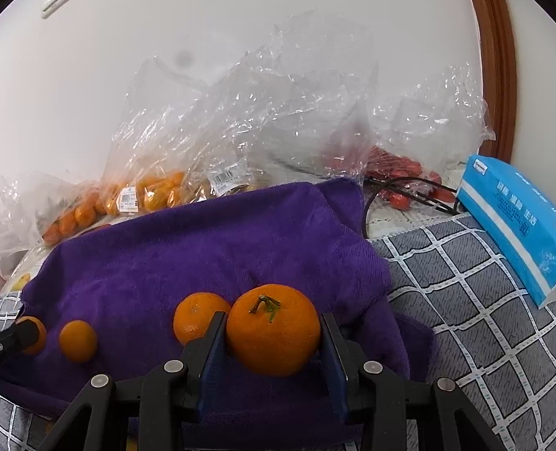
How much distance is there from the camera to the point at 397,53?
1.012 ft

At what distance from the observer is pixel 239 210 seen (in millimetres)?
252

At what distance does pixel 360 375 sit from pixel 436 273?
5.77 inches

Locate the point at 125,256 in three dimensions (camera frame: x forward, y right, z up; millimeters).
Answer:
(243, -169, -30)

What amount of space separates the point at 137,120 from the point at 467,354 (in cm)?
43.9

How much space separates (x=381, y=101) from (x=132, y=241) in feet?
1.31

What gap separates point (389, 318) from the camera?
11.6 centimetres

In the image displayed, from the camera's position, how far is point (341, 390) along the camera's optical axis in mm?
64

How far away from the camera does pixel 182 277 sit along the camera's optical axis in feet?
0.67

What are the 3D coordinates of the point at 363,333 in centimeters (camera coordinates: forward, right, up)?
(12.6, 4.8, -5.9)

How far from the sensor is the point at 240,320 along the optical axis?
96mm

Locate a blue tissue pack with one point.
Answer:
[523,226]

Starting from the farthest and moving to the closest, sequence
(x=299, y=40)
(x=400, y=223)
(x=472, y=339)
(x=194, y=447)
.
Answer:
(x=400, y=223), (x=299, y=40), (x=472, y=339), (x=194, y=447)

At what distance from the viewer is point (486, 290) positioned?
140 millimetres

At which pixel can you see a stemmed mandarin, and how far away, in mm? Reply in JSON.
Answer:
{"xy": [274, 330], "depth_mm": 90}

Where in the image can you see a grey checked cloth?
(486, 328)

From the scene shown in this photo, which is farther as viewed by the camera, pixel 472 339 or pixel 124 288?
pixel 124 288

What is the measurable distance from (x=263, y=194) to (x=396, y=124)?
23.2 centimetres

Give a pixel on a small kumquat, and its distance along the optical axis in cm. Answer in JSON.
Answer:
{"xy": [79, 340], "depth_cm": 12.8}

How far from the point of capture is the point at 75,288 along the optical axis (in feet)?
0.70

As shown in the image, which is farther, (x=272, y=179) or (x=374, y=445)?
(x=272, y=179)
